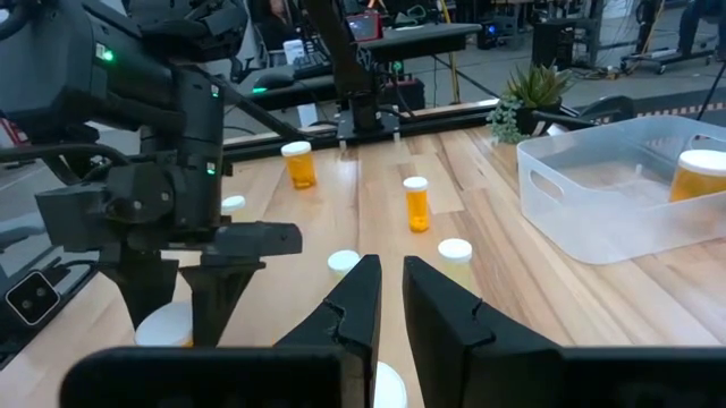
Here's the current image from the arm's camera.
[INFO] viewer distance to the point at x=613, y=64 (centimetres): 340.3
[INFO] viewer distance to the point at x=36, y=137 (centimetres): 19.7
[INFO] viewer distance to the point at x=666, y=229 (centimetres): 32.6
